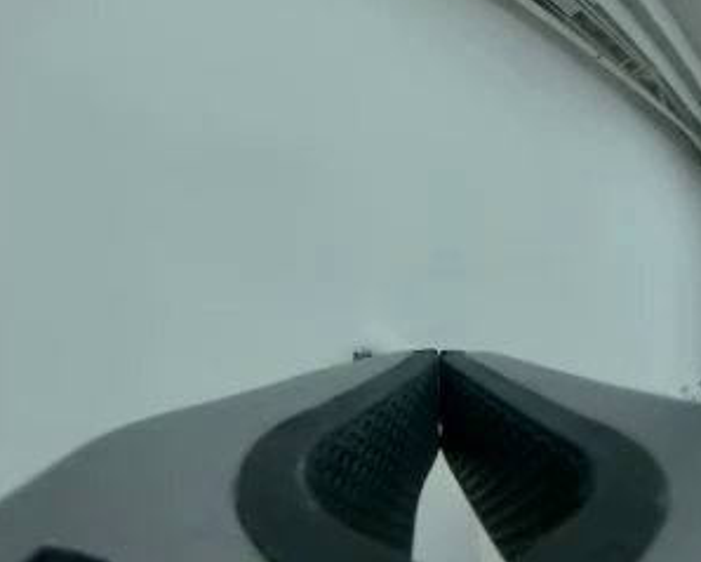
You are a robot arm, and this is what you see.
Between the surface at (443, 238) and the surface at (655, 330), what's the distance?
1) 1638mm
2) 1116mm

1) 1638mm

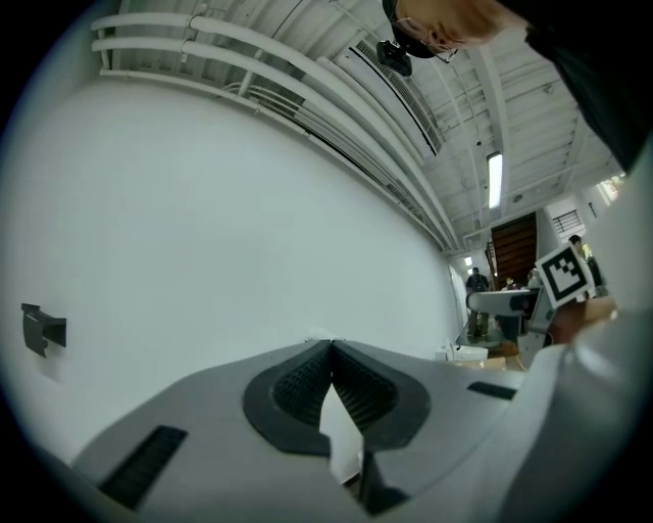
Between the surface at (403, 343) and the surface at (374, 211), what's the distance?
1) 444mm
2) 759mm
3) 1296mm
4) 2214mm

3) 1296mm

